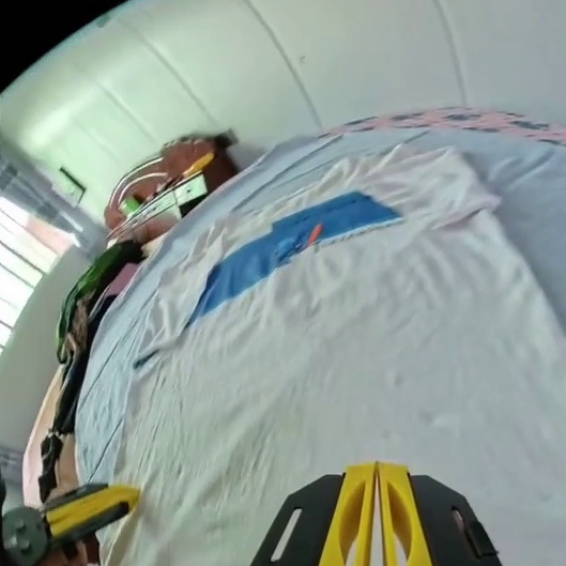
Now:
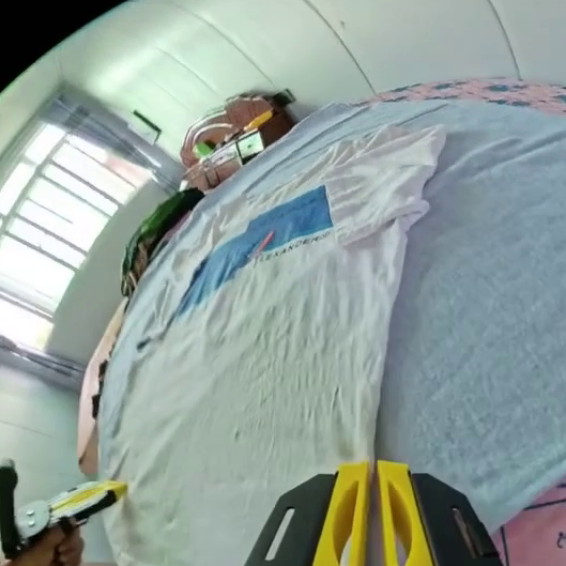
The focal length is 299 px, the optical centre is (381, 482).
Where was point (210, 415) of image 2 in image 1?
[334, 374]
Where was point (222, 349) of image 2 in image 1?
[317, 316]
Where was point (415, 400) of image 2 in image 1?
out of view
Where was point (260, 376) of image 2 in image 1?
[404, 323]
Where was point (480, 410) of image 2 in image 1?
out of view
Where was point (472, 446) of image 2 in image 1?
out of view
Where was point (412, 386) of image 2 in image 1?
out of view
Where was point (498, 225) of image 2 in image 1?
[553, 220]
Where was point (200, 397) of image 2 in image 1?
[303, 364]
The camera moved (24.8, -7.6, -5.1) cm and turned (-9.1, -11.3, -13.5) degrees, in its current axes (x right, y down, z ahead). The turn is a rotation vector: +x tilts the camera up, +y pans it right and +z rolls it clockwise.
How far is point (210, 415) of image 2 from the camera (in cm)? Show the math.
In image 1: (334, 374)
Lens distortion: too large to triangulate
Estimated depth ≈ 32.5 cm
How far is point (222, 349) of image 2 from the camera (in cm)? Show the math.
In image 1: (317, 316)
Lens distortion: too large to triangulate
Estimated depth ≈ 34.2 cm
